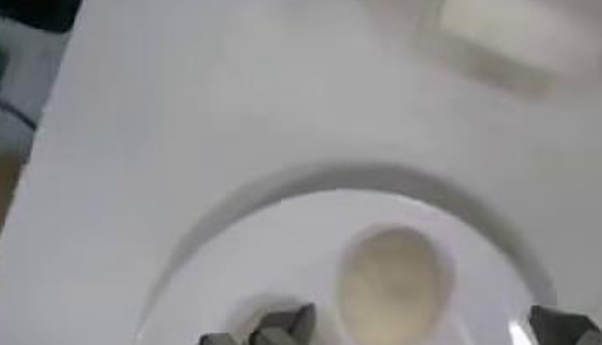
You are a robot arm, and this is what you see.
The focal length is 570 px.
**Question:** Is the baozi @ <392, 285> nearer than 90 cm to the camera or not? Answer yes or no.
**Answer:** Yes

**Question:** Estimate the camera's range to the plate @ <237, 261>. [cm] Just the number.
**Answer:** 39.5

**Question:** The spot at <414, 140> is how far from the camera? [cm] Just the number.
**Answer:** 40.8

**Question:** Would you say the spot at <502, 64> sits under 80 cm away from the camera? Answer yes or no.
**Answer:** Yes

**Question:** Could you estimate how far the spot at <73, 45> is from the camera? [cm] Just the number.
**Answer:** 43.0

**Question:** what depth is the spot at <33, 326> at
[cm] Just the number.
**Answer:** 41.4

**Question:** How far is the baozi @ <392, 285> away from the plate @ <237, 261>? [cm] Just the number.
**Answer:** 10.8

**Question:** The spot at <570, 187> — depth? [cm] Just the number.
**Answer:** 39.8

